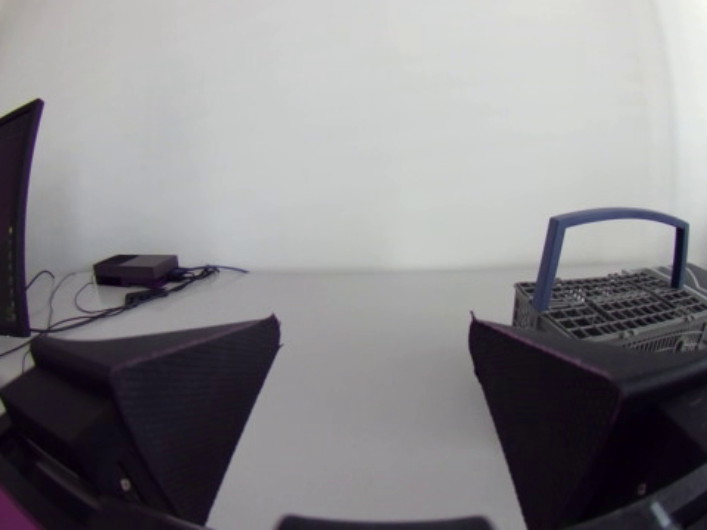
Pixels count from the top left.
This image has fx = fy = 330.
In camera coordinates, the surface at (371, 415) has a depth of 0.332 m.
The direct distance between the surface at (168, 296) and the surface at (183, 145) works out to 0.401 m.
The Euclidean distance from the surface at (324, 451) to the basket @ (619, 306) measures 0.324 m.
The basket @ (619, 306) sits 0.258 m from the camera.
